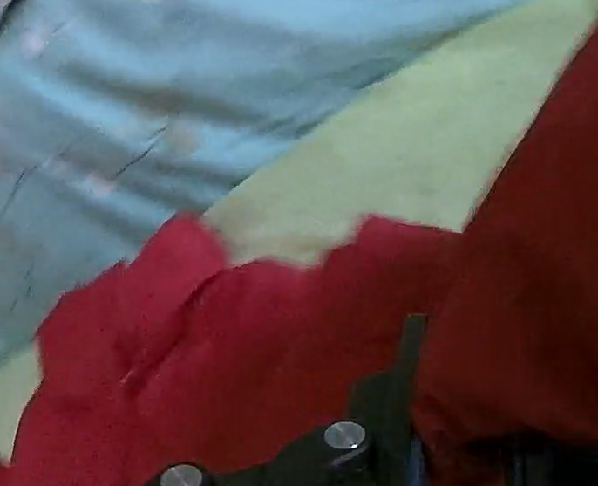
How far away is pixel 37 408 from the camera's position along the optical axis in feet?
1.665

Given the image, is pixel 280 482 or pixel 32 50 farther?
pixel 32 50

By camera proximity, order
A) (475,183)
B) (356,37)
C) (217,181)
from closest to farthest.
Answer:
1. (475,183)
2. (356,37)
3. (217,181)

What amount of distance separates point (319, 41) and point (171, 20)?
0.129 meters

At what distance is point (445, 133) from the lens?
1.137 ft

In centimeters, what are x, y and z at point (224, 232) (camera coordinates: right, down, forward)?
(-6.7, -0.8, 47.8)

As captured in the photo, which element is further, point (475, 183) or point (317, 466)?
point (475, 183)

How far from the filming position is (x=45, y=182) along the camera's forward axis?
51.0 cm

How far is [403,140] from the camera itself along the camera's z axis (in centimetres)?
37.0

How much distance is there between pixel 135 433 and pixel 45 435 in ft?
0.532

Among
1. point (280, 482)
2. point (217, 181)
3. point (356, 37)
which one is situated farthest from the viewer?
point (217, 181)

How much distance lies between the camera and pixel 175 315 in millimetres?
407

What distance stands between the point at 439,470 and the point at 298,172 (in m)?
0.365

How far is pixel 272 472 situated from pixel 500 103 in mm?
312

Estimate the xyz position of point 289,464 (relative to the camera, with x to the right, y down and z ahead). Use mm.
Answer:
(-3, 33, 76)

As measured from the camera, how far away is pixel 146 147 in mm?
475

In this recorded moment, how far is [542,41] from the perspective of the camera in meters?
0.326

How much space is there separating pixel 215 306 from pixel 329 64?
20.5 cm

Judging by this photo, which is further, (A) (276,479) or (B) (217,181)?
(B) (217,181)

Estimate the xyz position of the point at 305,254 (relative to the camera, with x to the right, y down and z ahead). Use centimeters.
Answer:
(0.5, 0.8, 38.9)

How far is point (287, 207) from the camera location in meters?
0.428

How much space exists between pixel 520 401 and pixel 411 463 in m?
0.020

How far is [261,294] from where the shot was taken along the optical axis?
1.184 ft
